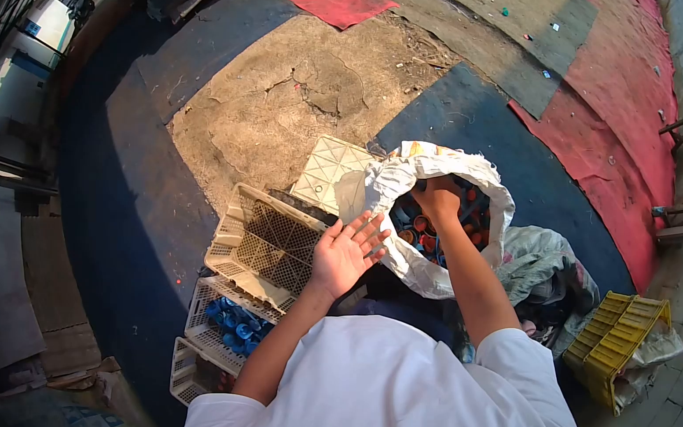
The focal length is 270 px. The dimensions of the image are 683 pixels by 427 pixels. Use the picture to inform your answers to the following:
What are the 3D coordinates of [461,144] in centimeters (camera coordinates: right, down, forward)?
(72.2, -42.0, 148.6)

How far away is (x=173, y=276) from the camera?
1.693 m

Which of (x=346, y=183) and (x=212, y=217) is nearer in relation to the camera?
(x=346, y=183)

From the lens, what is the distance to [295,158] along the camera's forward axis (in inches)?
63.17

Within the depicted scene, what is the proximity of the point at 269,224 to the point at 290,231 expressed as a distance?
0.102 meters

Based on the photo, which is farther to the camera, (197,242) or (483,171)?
(197,242)

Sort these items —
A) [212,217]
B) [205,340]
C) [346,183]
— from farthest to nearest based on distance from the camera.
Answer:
[212,217], [205,340], [346,183]

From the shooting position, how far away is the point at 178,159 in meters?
1.725

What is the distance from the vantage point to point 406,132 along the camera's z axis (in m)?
1.518

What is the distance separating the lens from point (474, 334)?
1.143 ft

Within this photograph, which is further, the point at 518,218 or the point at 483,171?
the point at 518,218

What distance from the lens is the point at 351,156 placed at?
1232 millimetres

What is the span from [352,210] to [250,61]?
1709 millimetres

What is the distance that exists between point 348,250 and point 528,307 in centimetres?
65.5

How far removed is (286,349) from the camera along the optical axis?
1.328ft

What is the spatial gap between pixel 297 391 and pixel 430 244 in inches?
20.22

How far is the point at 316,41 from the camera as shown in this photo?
1694mm

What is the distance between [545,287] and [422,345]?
553 mm

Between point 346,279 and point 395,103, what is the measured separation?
1382 millimetres

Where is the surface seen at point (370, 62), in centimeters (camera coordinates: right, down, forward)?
(19.2, -102.0, 160.8)

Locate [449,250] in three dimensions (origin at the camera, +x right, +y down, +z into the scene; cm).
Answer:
(20.4, 7.0, 48.1)

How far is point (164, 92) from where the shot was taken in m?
1.826

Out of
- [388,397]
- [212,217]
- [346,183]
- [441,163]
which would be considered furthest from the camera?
[212,217]
